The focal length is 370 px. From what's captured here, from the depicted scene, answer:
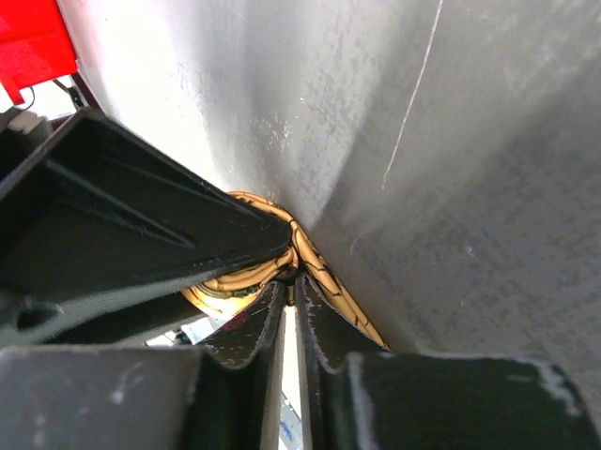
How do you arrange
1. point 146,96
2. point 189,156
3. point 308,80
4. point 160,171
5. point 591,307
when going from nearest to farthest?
point 591,307
point 308,80
point 160,171
point 189,156
point 146,96

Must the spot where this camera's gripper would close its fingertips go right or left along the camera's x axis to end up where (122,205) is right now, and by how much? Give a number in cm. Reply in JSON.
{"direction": "left", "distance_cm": 5.0}

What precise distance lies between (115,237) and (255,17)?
76 millimetres

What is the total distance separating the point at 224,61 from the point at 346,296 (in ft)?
0.302

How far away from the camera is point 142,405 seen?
31 mm

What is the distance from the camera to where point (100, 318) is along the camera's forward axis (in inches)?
5.21

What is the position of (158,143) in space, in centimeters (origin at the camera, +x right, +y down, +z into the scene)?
(-10.4, -6.2, 26.8)

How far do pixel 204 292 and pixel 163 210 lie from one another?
32mm

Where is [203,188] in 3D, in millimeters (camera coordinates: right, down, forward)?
(-33, -13, 126)

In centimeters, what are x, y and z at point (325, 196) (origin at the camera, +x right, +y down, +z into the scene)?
(0.8, -1.0, 11.3)

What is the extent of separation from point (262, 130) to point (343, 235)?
47 millimetres

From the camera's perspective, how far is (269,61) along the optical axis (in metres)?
0.105

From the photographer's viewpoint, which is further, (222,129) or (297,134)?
(222,129)

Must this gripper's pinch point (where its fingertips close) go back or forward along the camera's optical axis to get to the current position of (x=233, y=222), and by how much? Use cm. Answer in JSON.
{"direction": "back", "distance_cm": 2.3}

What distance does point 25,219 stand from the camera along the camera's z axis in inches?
4.08

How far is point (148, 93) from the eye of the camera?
227 millimetres

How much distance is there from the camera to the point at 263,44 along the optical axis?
10.4 centimetres

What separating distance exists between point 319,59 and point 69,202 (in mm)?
86

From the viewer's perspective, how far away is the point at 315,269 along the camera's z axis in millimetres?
131

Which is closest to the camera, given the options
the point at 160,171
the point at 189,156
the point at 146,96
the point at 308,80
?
the point at 308,80

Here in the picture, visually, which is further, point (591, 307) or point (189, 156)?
point (189, 156)

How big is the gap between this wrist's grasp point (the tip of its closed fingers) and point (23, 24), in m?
0.388

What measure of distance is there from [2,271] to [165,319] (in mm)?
59

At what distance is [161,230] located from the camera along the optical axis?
11.3cm

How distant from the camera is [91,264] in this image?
0.103 meters

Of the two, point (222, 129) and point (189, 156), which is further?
point (189, 156)

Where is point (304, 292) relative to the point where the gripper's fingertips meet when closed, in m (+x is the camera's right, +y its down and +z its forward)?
(0.005, 0.001, -0.031)
